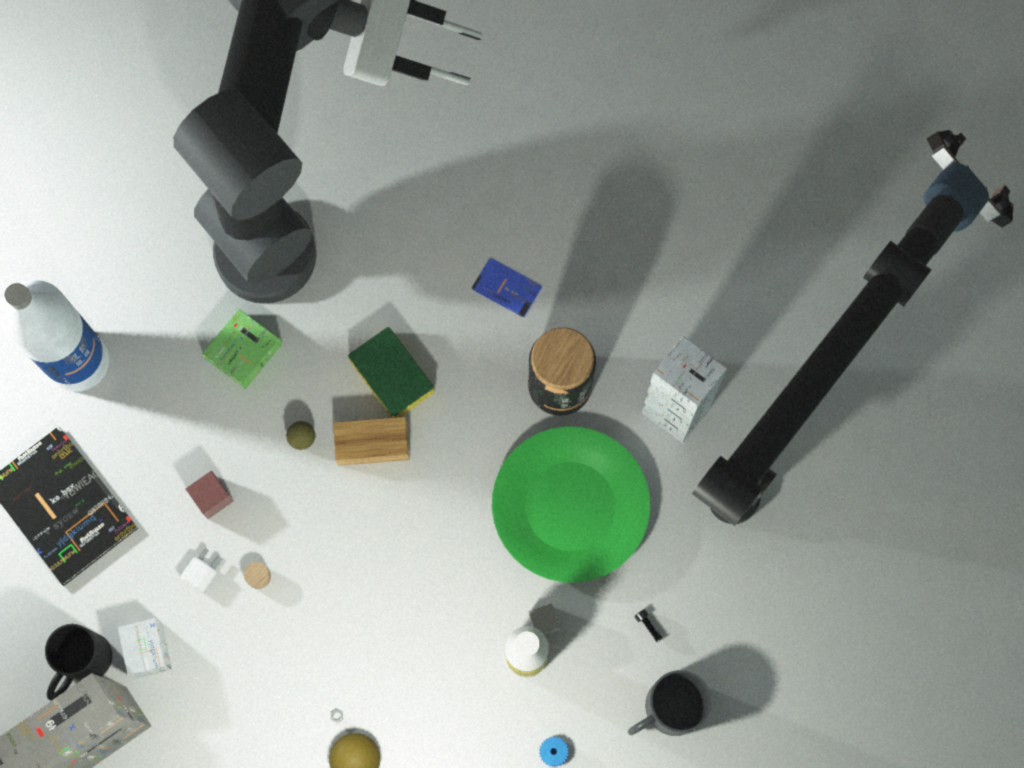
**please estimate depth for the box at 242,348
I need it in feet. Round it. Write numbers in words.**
eight feet

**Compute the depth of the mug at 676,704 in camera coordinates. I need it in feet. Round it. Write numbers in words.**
eight feet

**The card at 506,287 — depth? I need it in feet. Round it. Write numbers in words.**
eight feet

